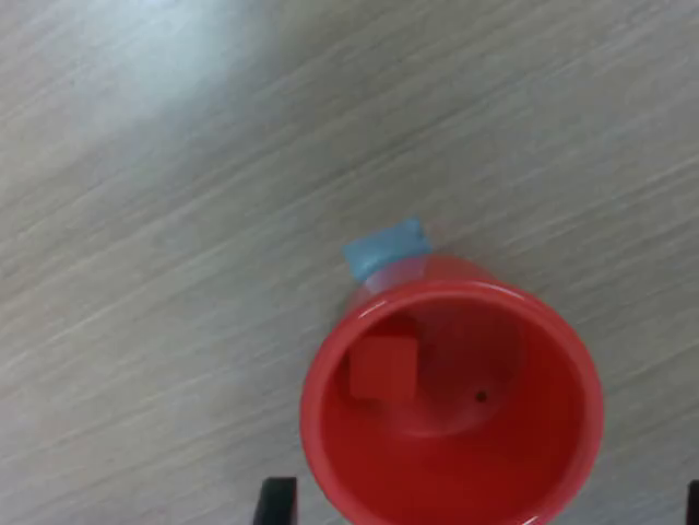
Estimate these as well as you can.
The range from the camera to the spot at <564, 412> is 9.0 inches.
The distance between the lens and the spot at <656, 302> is 11.0 inches.
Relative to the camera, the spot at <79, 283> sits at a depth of 11.1 inches.
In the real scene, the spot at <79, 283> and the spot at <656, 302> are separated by 9.5 inches, point to point.
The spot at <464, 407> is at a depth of 11.2 inches.
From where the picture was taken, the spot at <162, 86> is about 10.3 inches away.
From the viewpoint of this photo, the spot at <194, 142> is 10.5 inches away.
